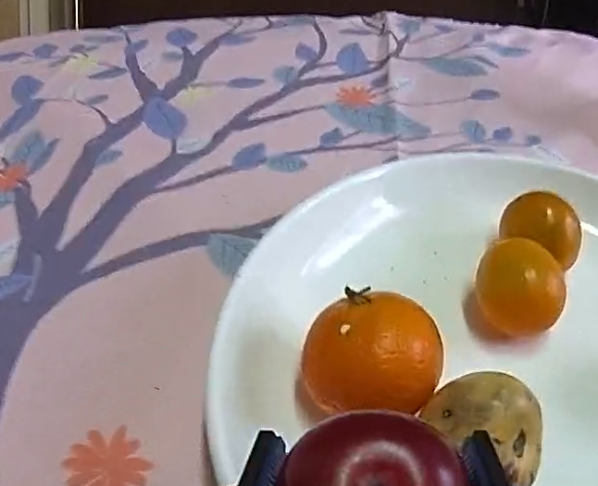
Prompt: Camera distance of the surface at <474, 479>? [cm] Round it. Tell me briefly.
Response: From where the picture was taken, the surface at <474, 479> is about 10 centimetres away.

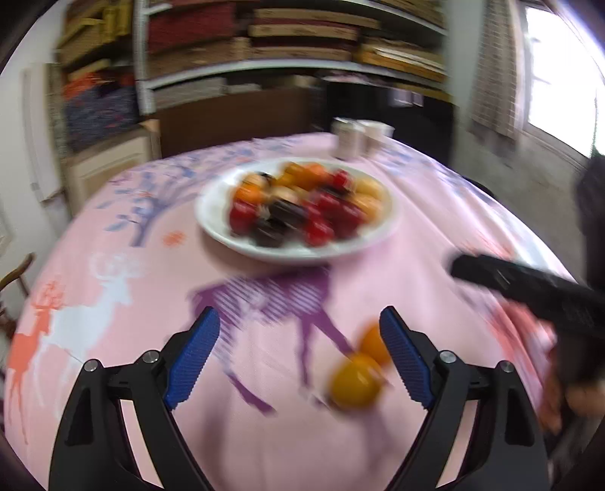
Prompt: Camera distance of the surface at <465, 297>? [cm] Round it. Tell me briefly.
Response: From where the picture was taken, the surface at <465, 297> is about 19 centimetres away.

